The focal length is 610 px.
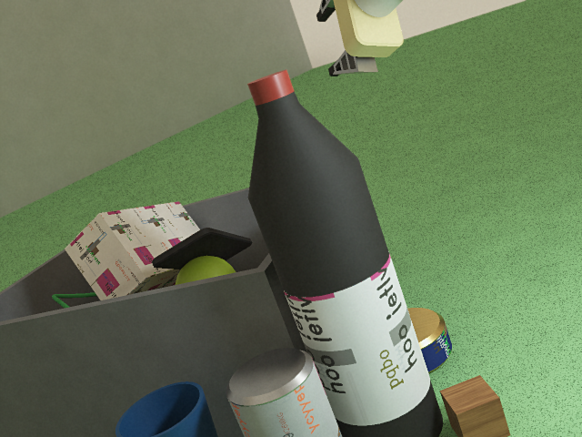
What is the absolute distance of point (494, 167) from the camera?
1.086m

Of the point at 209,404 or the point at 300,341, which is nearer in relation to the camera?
the point at 300,341

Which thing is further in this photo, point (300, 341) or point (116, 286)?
point (116, 286)

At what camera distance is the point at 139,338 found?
0.553 meters

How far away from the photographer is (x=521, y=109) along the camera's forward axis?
4.642 feet

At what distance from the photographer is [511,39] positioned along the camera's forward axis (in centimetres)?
263.4

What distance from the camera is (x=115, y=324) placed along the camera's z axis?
556 mm

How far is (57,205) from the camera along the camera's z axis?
8.801 feet

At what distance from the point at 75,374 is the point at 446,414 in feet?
1.152

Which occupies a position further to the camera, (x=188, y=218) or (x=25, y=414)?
(x=188, y=218)

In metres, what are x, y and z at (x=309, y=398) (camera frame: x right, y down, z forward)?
(0.013, 0.123, 0.418)

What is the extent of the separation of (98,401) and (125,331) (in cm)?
9.8

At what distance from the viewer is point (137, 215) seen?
0.734 metres

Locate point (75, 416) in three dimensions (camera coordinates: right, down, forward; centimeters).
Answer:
(-21.8, 20.0, 61.9)

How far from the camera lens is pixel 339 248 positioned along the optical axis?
43.1 cm

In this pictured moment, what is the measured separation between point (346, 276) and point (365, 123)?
61.74 inches

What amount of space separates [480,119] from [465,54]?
1.384 meters
